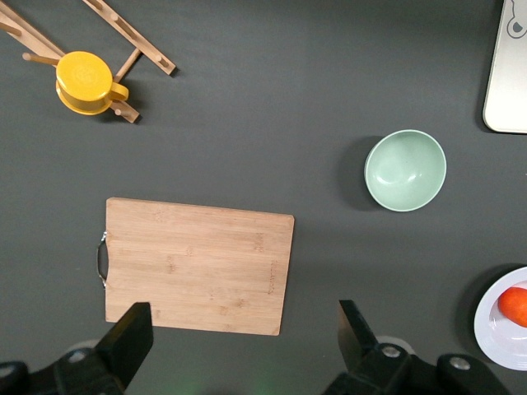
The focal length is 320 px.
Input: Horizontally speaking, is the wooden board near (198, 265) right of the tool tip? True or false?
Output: false
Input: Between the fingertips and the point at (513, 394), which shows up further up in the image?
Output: the fingertips
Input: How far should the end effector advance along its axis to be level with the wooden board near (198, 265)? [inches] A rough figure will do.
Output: 16
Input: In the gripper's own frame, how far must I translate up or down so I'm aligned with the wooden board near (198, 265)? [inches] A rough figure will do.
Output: 4 down
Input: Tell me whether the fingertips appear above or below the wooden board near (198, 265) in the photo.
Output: below
